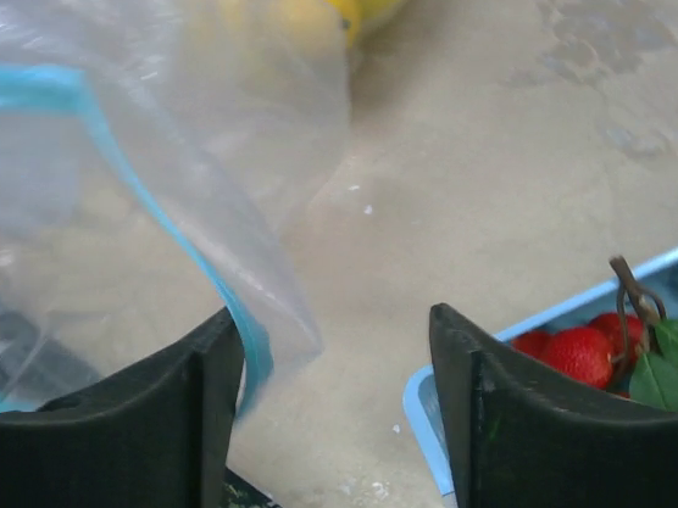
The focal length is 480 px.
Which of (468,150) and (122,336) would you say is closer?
(468,150)

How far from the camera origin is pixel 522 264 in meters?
0.340

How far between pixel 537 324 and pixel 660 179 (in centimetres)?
16.3

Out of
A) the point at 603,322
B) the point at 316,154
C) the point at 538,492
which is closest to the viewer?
the point at 538,492

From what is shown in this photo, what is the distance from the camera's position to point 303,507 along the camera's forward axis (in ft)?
1.159

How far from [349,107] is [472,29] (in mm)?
113

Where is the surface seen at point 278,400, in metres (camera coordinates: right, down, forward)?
(-0.047, 0.114, 0.370)

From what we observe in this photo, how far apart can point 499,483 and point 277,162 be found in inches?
13.71

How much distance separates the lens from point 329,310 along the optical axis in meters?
0.370

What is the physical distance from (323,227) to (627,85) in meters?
0.244

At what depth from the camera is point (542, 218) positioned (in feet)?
1.120

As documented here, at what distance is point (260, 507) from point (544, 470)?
356 mm

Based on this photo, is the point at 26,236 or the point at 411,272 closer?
the point at 411,272

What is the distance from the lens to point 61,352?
426mm

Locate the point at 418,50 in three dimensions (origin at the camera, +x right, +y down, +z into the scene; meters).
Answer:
(0.064, -0.163, 0.385)

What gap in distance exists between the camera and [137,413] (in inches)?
2.73

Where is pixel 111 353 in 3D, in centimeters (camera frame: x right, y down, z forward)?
(-19.8, 8.7, 41.4)

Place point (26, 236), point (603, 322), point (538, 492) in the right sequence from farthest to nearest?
point (26, 236), point (603, 322), point (538, 492)

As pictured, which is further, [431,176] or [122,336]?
[122,336]

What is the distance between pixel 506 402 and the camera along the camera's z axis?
0.078 meters

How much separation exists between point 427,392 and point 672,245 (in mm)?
198

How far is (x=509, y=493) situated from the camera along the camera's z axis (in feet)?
0.253

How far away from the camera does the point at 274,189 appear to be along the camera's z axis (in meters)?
0.398
